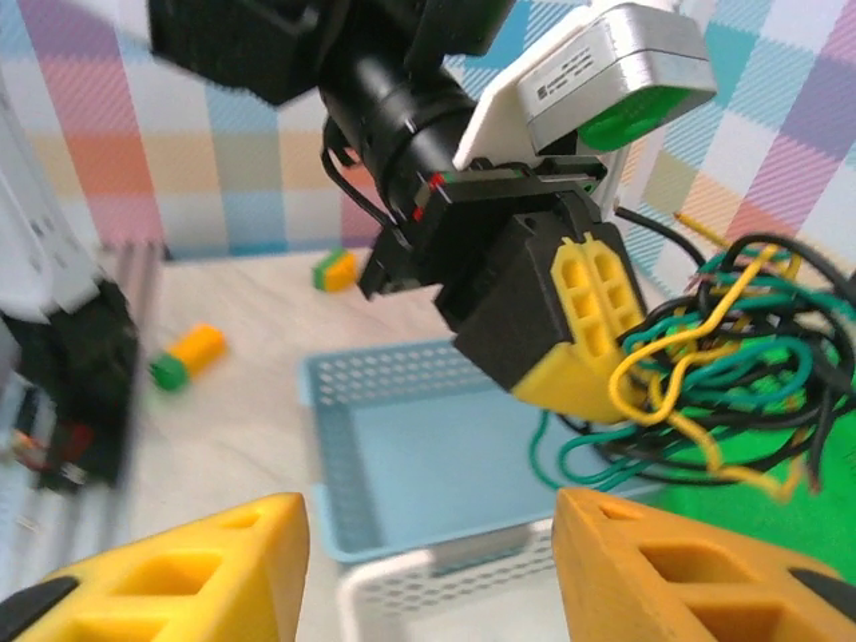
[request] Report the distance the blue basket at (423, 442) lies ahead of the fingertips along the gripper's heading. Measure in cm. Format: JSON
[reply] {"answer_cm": 36}
